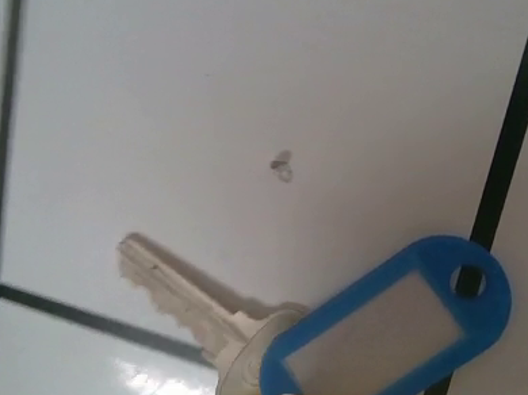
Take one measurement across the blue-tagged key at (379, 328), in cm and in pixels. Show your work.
Actual size ~ 2.3 cm
Endpoints: (351, 285), (421, 391)
Size in pixels = sqrt((421 - 351)**2 + (391 - 285)**2) = 127 px
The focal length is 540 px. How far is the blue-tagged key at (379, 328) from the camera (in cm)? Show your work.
Depth = focal length * actual size / size in pixels = 540 * 2.3 / 127 = 9.8 cm
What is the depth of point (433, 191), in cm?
9.4
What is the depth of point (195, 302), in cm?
11.0
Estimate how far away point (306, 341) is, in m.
0.102
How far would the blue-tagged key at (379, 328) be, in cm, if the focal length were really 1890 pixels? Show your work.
Depth = focal length * actual size / size in pixels = 1890 * 2.3 / 127 = 34.2 cm
